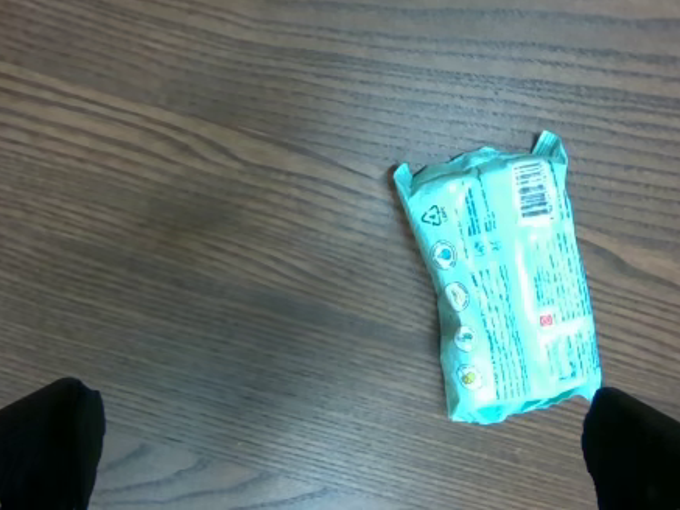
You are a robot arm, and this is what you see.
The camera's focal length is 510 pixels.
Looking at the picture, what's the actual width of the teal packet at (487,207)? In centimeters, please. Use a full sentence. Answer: The teal packet at (487,207) measures 6.6 cm across.
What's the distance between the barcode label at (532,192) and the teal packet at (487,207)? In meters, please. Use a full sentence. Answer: The estimated distance from the teal packet at (487,207) to the barcode label at (532,192) is 0.021 m.
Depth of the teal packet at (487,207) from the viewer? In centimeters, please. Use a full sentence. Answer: From the lens, the teal packet at (487,207) is about 22.4 cm away.
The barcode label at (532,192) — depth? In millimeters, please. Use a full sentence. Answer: The barcode label at (532,192) appears at a camera distance of 224 mm.
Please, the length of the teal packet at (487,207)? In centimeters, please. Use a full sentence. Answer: The true length of the teal packet at (487,207), not its pixel size, is 12.2 cm.
